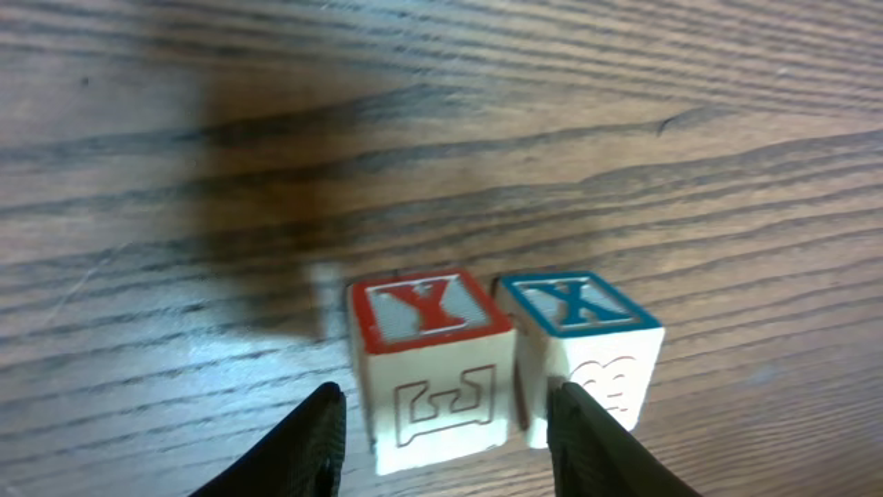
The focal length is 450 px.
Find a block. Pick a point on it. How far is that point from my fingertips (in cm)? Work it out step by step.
Where the fingertips would meet: at (438, 408), depth: about 9.5 cm
Block: at (431, 329), depth: about 8.7 cm
Ahead = object depth - fingertip depth = 8.7 - 9.5 = -0.8 cm
Right of the fingertips: about -0.1 cm
Down from the fingertips: about -1.8 cm
Distance = sqrt(ahead^2 + right^2 + down^2) = sqrt((-0.8)^2 + (-0.1)^2 + (-1.8)^2) = 2.0 cm
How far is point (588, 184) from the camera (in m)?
0.115
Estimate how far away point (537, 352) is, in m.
0.099
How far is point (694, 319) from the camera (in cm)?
14.7
